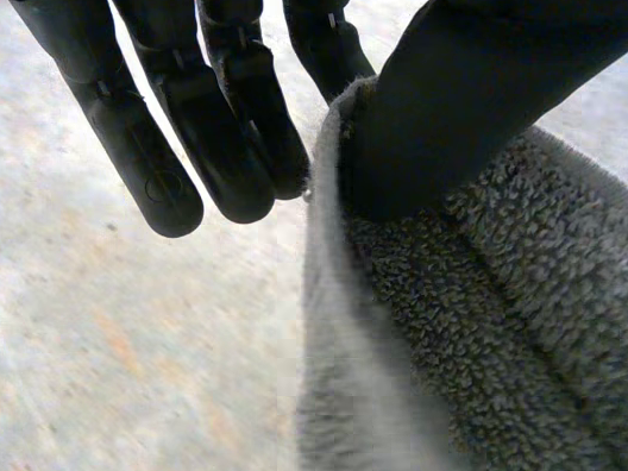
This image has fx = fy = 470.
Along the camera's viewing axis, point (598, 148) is 692 mm out.
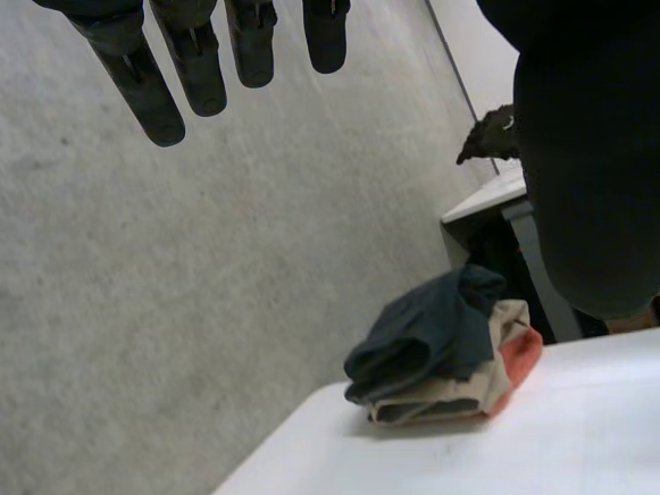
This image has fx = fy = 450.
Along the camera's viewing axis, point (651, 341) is 572 mm out.
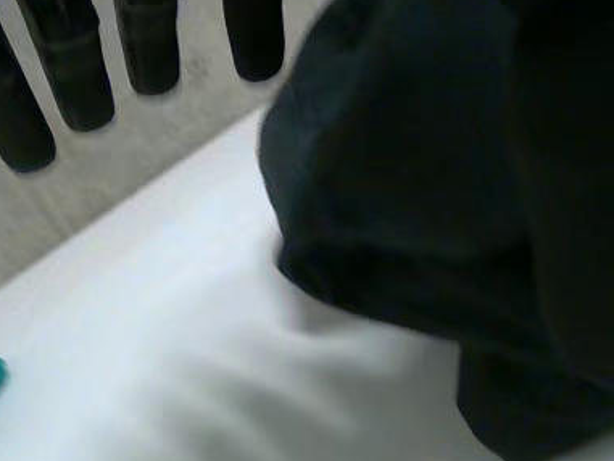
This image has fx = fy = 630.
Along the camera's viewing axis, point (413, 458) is 195 mm out.
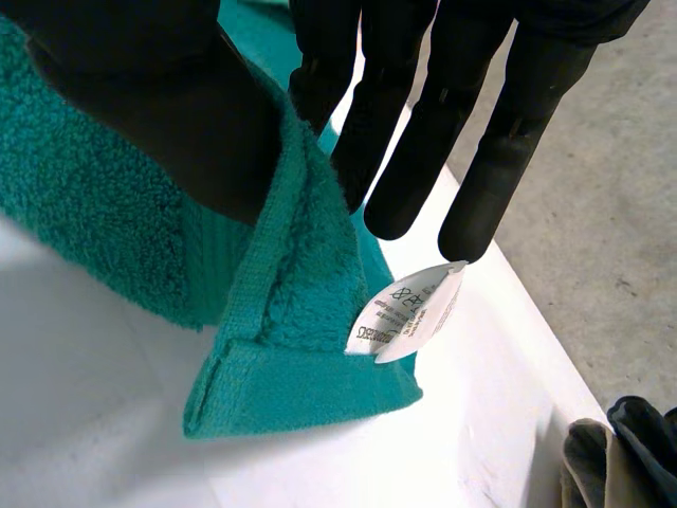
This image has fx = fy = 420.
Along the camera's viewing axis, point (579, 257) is 552 mm out.
